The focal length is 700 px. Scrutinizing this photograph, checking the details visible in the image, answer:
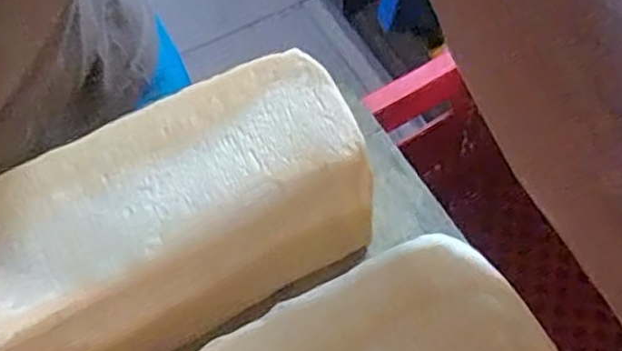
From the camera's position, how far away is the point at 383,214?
1.572 feet

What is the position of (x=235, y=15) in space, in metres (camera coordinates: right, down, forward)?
(-0.173, -0.371, 1.720)

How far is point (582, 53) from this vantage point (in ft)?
0.845

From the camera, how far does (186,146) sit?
0.389 meters

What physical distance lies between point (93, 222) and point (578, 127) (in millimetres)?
241

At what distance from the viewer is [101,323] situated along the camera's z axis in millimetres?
362

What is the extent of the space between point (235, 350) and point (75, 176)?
0.133 metres

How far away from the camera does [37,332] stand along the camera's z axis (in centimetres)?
34.4

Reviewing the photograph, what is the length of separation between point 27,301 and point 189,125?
0.410 feet

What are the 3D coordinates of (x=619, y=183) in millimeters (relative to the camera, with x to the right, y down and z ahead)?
(115, 3, 254)

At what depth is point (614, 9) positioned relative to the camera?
0.824 feet

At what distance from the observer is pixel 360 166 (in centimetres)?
38.9

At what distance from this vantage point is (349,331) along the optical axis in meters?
0.325

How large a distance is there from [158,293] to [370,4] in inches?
43.59

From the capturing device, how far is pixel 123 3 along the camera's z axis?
0.532 meters

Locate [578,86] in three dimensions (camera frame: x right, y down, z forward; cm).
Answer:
(10.0, -3.2, 26.0)
